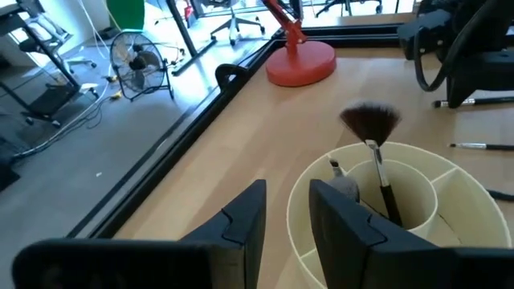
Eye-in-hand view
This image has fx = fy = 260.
Tell me whether the fan brush at <371, 124> sits left of the fingers. (yes/no)
=> No.
Teleop check: in the wrist view, should I jog up or down to line up with the fan brush at <371, 124>, and how far?
=> Up: 7 millimeters.
How far must I push the gripper forward so the fingertips line up with the fan brush at <371, 124>?
=> Around 84 millimeters.
